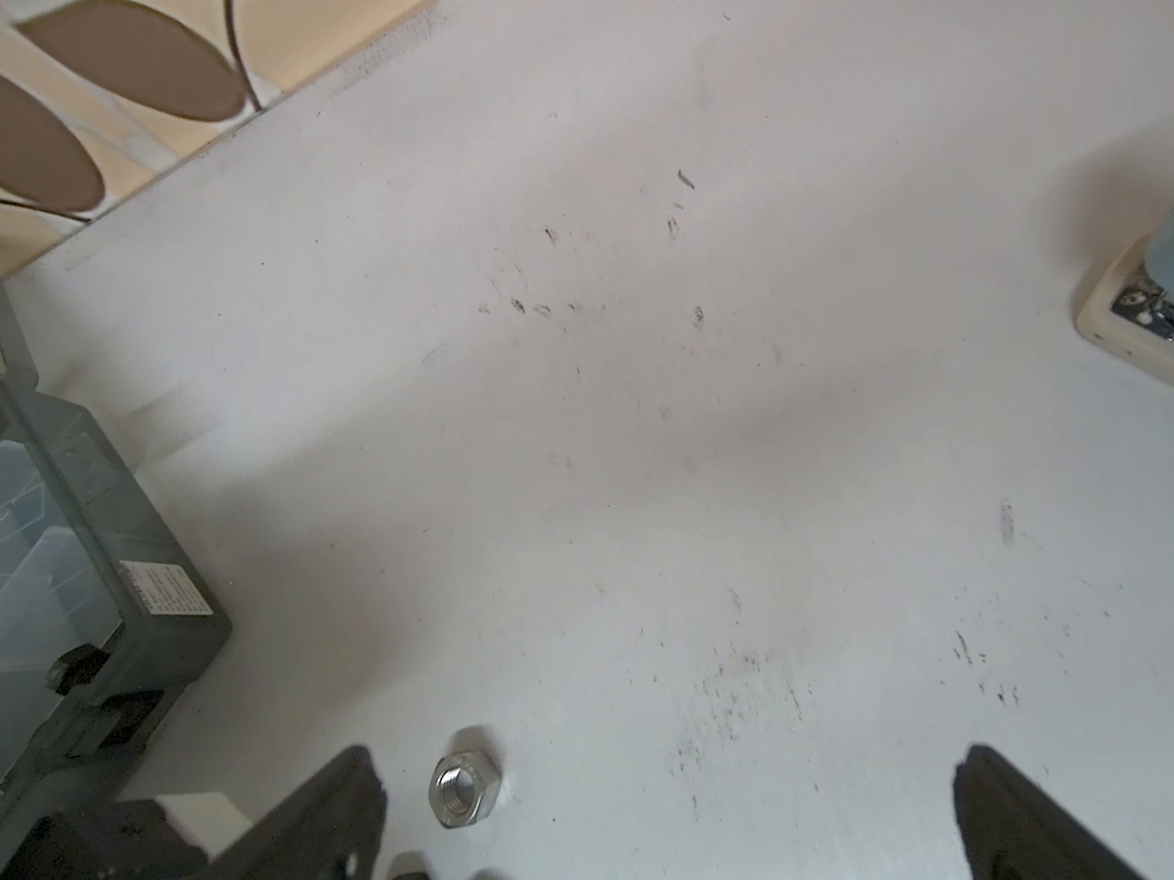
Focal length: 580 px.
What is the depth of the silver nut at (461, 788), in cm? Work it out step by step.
Actual size ≈ 2.9 cm
Edges: (429, 796), (501, 780)
Apparent size = √((501 - 429)² + (796 - 780)²) = 74 px
Distance = focal length · actual size / apparent size = 580 · 2.9 / 74 = 22.7 cm
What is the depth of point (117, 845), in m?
0.15
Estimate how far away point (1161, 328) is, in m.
0.20
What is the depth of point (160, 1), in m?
0.34
